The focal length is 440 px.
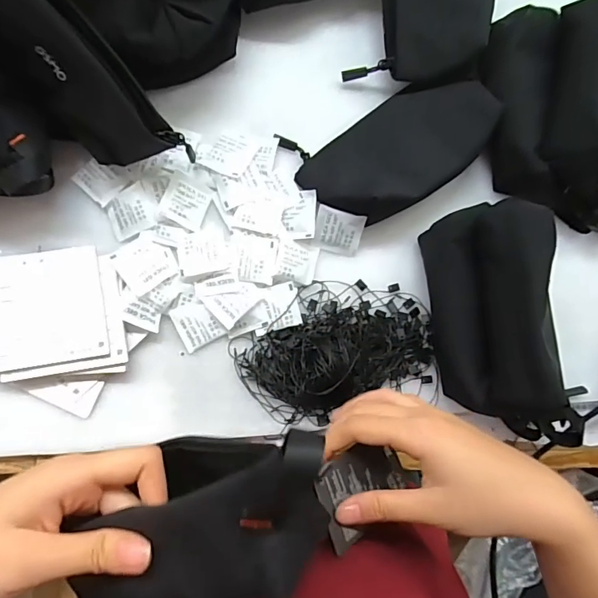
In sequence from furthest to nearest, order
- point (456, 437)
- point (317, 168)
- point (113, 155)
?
point (317, 168) > point (113, 155) > point (456, 437)

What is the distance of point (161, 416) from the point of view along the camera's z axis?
390 mm

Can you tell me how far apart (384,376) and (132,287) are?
0.762 ft

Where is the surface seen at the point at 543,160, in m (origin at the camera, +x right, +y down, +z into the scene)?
(0.215, -0.122, 0.391)

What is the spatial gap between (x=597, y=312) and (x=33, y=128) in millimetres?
516

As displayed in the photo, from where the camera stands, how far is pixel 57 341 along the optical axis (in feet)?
1.193

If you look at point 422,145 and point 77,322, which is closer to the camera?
point 77,322

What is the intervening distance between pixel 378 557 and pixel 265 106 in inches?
15.04

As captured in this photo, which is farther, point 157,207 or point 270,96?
point 270,96

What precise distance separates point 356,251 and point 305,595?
0.271m

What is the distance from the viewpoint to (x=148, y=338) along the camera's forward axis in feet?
1.263

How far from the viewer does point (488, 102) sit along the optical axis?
1.299 ft

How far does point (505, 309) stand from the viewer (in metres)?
0.353

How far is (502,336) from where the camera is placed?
1.166 ft

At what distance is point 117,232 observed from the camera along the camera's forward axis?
1.289 ft

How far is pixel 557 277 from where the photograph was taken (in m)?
0.414

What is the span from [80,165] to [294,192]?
19.0 cm

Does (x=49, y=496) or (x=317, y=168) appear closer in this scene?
(x=49, y=496)

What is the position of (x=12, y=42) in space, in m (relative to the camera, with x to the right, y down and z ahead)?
(-0.201, -0.180, 0.312)

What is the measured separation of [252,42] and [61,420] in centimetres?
38.7

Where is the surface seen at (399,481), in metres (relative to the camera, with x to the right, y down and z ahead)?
(0.074, 0.134, 0.328)

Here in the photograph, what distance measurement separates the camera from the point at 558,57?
0.406 metres

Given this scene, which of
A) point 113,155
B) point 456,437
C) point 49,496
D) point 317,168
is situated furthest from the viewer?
point 317,168
